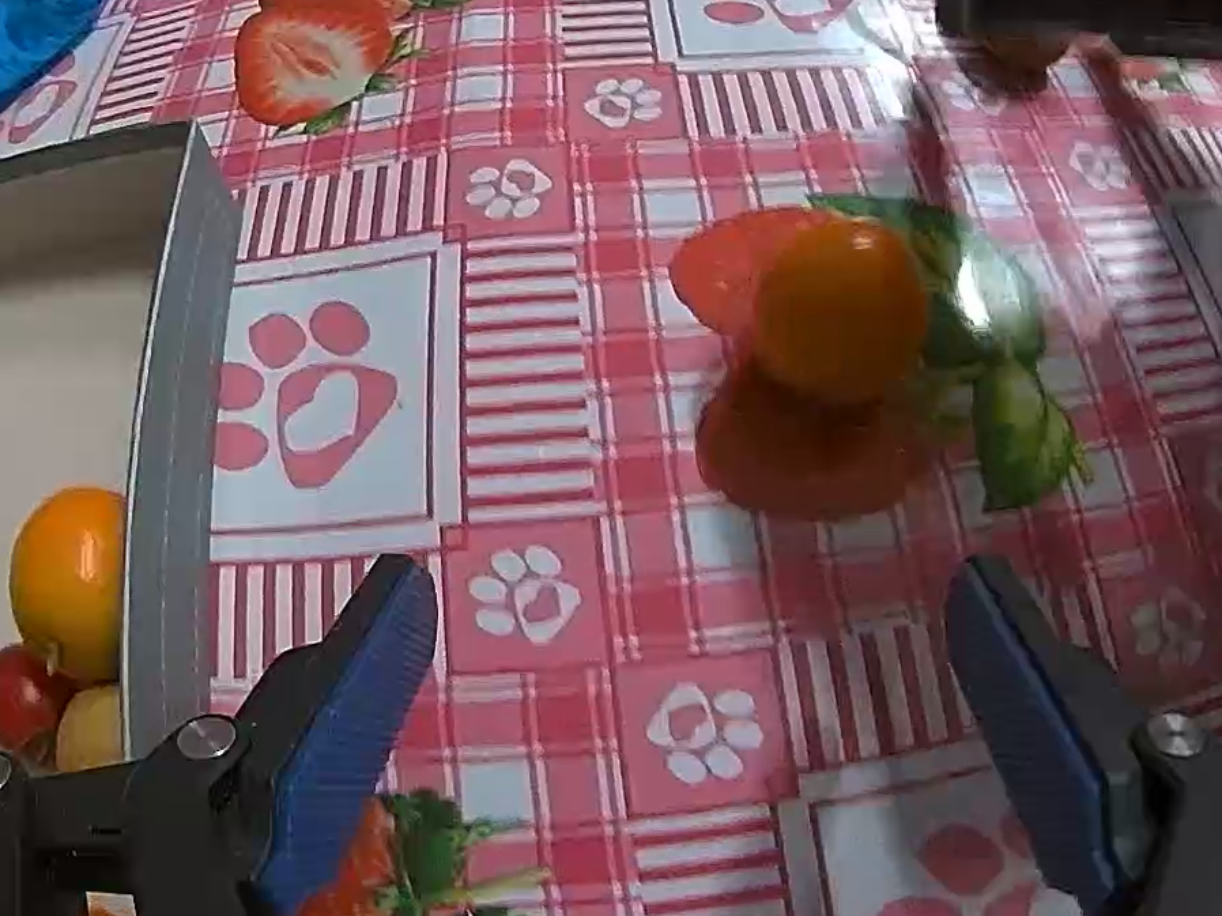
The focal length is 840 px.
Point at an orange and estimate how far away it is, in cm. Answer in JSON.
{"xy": [837, 306], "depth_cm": 14.4}
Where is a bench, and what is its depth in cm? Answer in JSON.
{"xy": [574, 74], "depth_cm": 21.0}
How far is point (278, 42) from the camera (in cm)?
21.6
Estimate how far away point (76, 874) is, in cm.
5.7
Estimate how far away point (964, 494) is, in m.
0.159
